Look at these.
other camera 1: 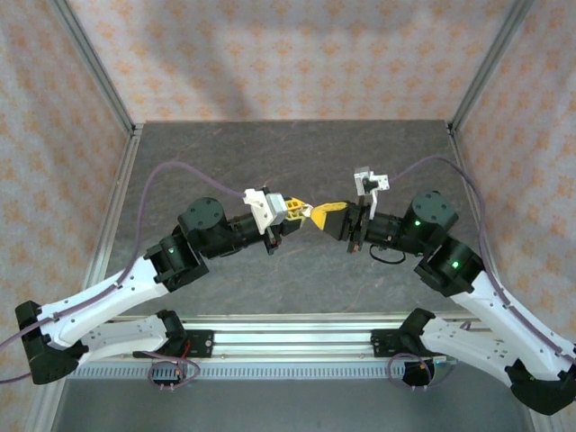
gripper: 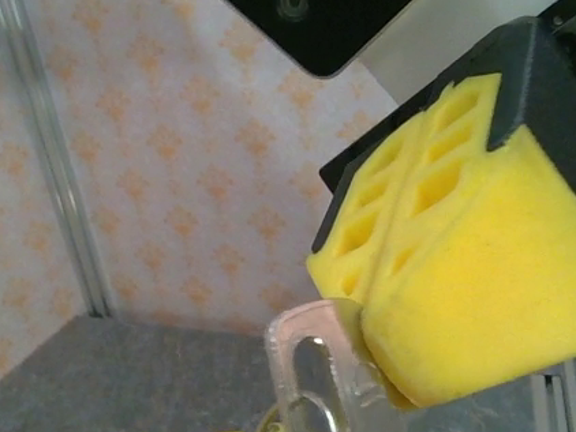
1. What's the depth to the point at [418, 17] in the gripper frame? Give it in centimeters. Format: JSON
{"answer_cm": 15.2}
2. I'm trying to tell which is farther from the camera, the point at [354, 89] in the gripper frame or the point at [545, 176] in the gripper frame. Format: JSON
{"answer": "point at [354, 89] in the gripper frame"}
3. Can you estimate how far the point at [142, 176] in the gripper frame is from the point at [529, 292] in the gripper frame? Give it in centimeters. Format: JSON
{"answer_cm": 78.0}
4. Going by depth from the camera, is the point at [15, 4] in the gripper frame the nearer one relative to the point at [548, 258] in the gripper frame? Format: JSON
{"answer": false}
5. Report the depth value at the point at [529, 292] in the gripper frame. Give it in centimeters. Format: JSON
{"answer_cm": 7.4}
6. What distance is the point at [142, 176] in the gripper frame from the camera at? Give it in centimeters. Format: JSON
{"answer_cm": 80.9}
